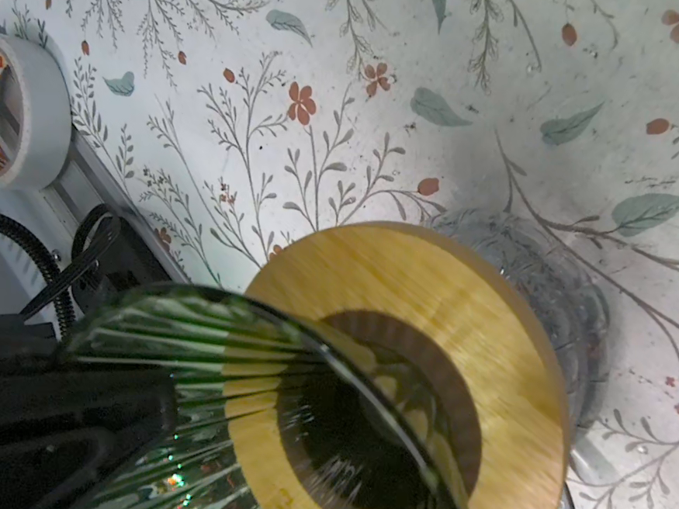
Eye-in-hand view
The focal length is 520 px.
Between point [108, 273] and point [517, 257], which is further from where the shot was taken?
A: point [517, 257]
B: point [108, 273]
B
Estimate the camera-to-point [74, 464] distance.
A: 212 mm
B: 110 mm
B
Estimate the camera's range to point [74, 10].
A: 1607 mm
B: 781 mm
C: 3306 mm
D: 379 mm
D
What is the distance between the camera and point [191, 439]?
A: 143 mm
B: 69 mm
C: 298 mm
A
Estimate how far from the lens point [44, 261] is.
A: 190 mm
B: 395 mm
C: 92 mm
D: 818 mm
B
